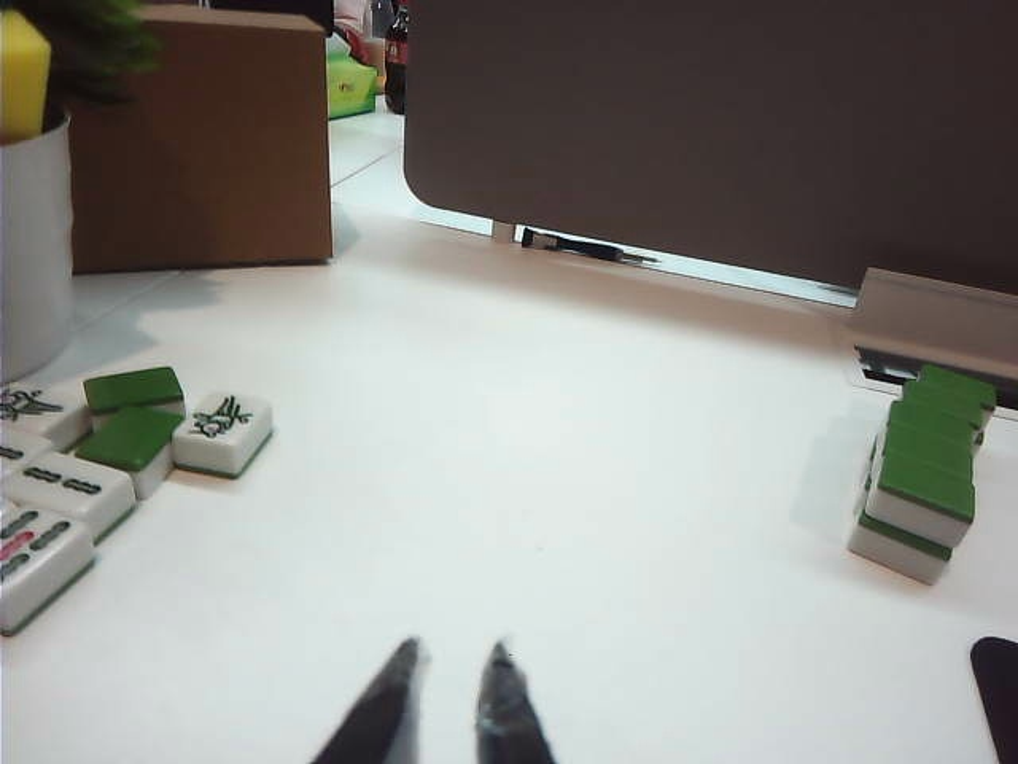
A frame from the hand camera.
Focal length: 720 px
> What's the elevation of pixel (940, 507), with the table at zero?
Its height is 43 millimetres.
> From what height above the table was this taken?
The camera is at 244 millimetres.
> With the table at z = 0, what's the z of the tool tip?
The drop is 163 millimetres.
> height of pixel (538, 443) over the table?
Its height is 0 millimetres.
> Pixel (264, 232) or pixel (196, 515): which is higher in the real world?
Pixel (264, 232) is higher.
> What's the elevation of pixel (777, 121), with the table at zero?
Its height is 152 millimetres.
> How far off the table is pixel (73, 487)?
It's 22 millimetres up.
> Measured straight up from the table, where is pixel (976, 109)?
It's 185 millimetres up.
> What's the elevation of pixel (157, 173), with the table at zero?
Its height is 78 millimetres.
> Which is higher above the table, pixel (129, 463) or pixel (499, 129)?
It's pixel (499, 129).
